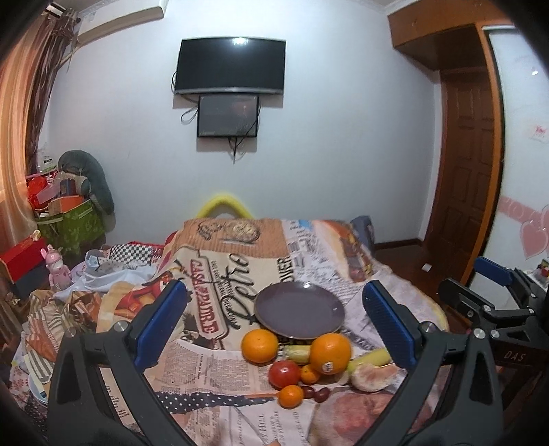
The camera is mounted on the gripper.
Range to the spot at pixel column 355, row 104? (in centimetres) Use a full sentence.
Looking through the camera, the spot at pixel column 355, row 104 is about 139.8 cm away.
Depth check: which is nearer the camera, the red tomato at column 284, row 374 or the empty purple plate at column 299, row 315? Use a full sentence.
Of the empty purple plate at column 299, row 315 and the red tomato at column 284, row 374, the one nearer the lens is the red tomato.
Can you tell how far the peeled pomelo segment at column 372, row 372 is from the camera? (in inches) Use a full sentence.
The depth of the peeled pomelo segment at column 372, row 372 is 9.5 in.
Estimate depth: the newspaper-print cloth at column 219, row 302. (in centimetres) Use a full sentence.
The camera sees the newspaper-print cloth at column 219, row 302 at a depth of 43.6 cm.
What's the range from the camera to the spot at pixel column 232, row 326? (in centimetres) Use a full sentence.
The estimated depth of the spot at pixel column 232, row 326 from the camera is 36.8 cm.
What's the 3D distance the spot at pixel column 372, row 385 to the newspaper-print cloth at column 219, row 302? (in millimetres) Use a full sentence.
The spot at pixel column 372, row 385 and the newspaper-print cloth at column 219, row 302 sit about 355 mm from each other.
